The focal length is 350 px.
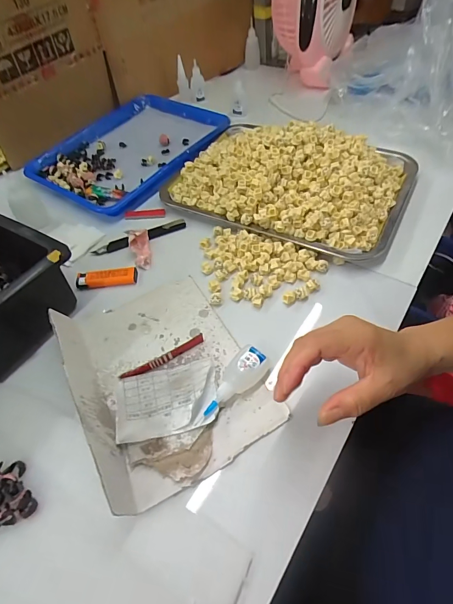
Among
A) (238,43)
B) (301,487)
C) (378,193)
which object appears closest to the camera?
(301,487)

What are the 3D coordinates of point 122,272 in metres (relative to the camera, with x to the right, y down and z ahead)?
(-0.142, -0.041, 0.477)

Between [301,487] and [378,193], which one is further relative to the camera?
[378,193]

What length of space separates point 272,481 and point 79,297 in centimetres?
33.0

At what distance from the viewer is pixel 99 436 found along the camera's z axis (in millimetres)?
314

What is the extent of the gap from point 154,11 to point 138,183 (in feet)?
1.330

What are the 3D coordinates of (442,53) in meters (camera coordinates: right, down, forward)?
(0.315, -0.363, 0.516)

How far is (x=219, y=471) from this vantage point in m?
0.319

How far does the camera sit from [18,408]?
373mm

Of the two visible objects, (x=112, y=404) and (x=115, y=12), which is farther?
(x=115, y=12)

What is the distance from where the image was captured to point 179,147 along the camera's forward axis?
0.665 metres

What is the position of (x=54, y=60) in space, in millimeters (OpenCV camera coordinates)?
(-304, -425, 617)

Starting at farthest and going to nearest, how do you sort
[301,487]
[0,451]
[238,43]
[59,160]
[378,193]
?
[238,43] → [59,160] → [378,193] → [0,451] → [301,487]

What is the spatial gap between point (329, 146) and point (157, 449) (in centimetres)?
46.6

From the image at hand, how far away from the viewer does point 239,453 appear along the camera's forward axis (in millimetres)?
326

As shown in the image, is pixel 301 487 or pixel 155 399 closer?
pixel 301 487

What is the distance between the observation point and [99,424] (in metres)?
0.328

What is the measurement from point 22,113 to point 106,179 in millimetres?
199

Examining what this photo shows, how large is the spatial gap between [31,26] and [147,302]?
1.645ft

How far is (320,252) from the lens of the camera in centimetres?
45.9

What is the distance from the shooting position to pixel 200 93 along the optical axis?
0.786 metres

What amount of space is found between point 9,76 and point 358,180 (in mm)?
584

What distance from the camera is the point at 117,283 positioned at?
1.553 ft
